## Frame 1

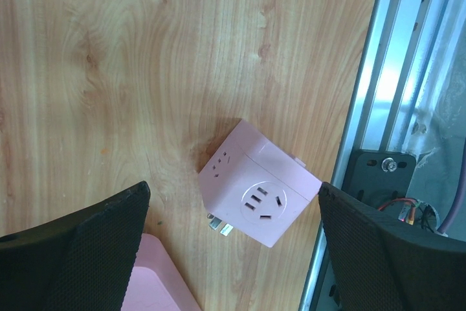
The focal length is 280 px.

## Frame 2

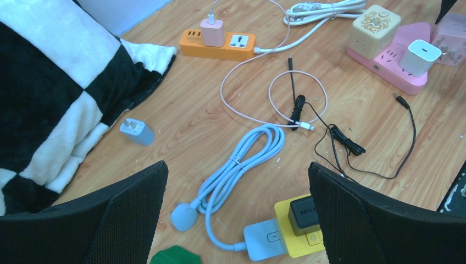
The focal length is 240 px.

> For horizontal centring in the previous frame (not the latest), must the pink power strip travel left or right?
right
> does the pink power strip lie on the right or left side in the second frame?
right
